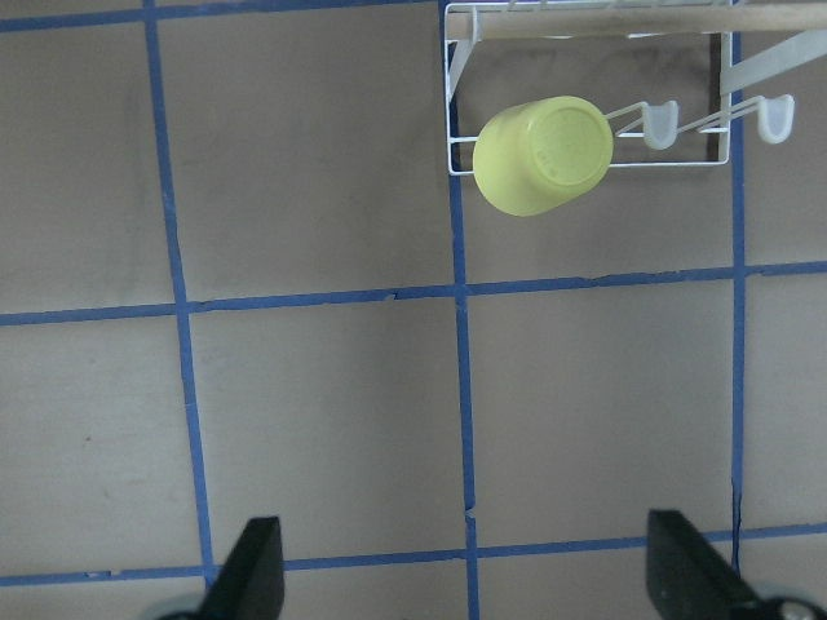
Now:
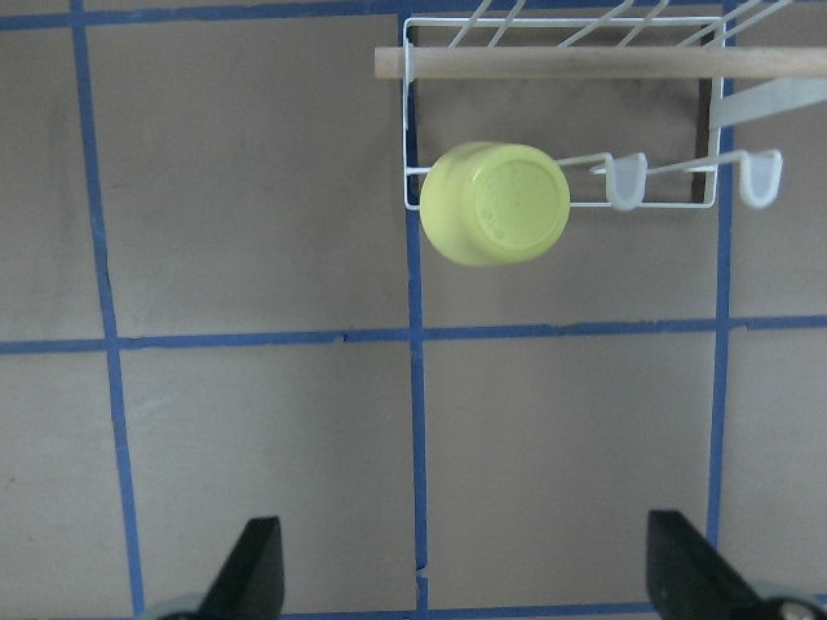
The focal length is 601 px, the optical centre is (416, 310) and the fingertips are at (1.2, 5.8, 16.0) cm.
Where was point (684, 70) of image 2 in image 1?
[708, 26]
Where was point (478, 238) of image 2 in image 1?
[535, 176]
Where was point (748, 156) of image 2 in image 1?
[765, 99]
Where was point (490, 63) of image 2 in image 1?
[544, 23]
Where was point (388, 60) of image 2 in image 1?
[458, 22]
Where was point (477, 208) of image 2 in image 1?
[533, 150]
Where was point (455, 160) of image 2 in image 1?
[507, 117]
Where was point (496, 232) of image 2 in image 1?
[550, 170]
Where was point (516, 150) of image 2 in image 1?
[564, 100]
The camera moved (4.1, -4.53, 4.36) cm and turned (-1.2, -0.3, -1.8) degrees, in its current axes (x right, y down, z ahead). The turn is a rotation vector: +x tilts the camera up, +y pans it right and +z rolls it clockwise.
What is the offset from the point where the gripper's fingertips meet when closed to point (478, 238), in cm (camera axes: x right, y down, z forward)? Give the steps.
Match in image 1: (535, 176)
Lens distortion: small
Without the rotation = (535, 176) rotated by (1.2, 0.3, 1.8) degrees = (543, 166)
Shift in y = 166 − 238 = -72 px
Pixels from centre = 166 − 310 = -144 px
Depth = (focal length × move down − pixels from centre × move ahead) ÷ shift = (601 × (-4.53) − (-144) × 4.36) ÷ (-72) = (-2722.53 − (-627.84)) ÷ (-72) = -2094.69 ÷ (-72) = 29.1 cm
Right of the camera = (x − centre x) × depth ÷ focal length = (478 − 416) × 29.1 ÷ 601 = 3.0 cm
Down from the camera = (y − centre y) × depth ÷ focal length = (238 − 310) × 29.1 ÷ 601 = -3.5 cm
From the fingertips = (right, down, depth) − fingertips = (3.0, -3.5, 29.1) − (1.2, 5.8, 16.0) = (1.8, -9.3, 13.1) cm
Would the fingertips close on that exact spot? no
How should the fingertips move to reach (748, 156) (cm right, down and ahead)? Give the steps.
Match in image 1: (765, 99)
Lens distortion: small
Without the rotation = (765, 99) rotated by (1.2, 0.3, 1.8) degrees = (779, 95)
Shift in y = 95 − 156 = -61 px
Pixels from centre = 95 − 310 = -215 px
Depth = (focal length × move down − pixels from centre × move ahead) ÷ shift = (601 × (-4.53) − (-215) × 4.36) ÷ (-61) = (-2722.53 − (-937.4)) ÷ (-61) = -1785.13 ÷ (-61) = 29.3 cm
Right of the camera = (x − centre x) × depth ÷ focal length = (748 − 416) × 29.3 ÷ 601 = 16.2 cm
Down from the camera = (y − centre y) × depth ÷ focal length = (156 − 310) × 29.3 ÷ 601 = -7.5 cm
From the fingertips = (right, down, depth) − fingertips = (16.2, -7.5, 29.3) − (1.2, 5.8, 16.0) = (15.0, -13.3, 13.3) cm
Would the fingertips close on that exact spot? no
